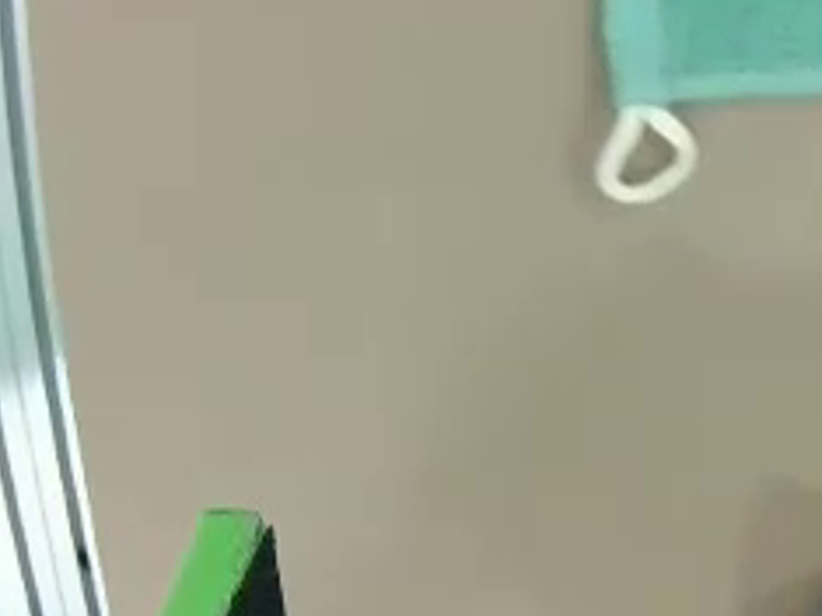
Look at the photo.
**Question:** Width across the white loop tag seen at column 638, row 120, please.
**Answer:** Roughly 2.6 cm.

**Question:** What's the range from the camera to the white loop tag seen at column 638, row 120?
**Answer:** I'd say 35.8 cm.

